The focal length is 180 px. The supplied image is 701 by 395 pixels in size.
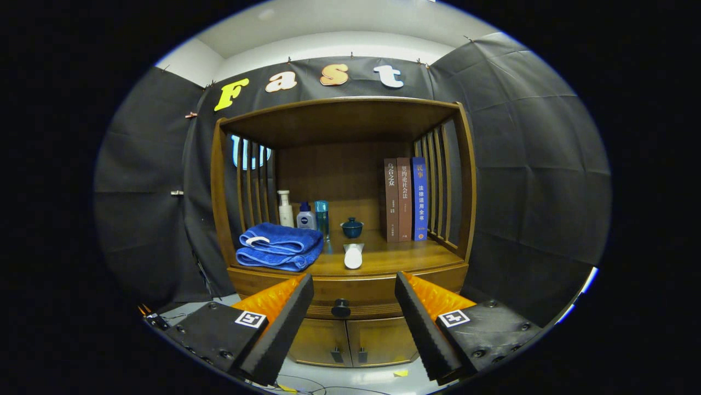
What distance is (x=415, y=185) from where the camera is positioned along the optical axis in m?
0.476

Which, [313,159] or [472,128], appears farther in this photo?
[472,128]

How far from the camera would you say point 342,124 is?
1.380 ft

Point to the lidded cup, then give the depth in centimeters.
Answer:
(352,228), 54.3 centimeters

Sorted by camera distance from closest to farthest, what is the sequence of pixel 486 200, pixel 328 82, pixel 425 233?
1. pixel 425 233
2. pixel 486 200
3. pixel 328 82

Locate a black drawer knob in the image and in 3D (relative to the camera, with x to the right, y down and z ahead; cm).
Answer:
(340, 309), at (-2.6, 22.3, 28.1)

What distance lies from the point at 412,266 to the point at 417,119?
1.292ft

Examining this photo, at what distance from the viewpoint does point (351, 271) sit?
33.6 cm

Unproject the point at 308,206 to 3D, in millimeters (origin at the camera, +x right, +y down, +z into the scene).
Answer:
(-147, 4, 562)

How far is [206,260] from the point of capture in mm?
932

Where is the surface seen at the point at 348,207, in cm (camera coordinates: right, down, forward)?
(-2.4, 0.9, 66.5)

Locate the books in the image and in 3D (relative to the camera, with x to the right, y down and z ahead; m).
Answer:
(405, 199), at (0.143, -0.016, 0.487)

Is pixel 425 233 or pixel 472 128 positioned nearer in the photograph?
pixel 425 233

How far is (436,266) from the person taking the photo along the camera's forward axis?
12.58 inches

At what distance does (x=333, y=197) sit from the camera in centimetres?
66.1

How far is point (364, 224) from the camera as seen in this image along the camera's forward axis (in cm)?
67.1

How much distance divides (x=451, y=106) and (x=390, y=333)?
23.85 inches

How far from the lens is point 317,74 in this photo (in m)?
0.879

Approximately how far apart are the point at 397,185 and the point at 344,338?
498 millimetres

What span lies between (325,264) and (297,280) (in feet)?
0.866

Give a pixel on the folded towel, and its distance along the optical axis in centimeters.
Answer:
(281, 246), 36.2 centimeters
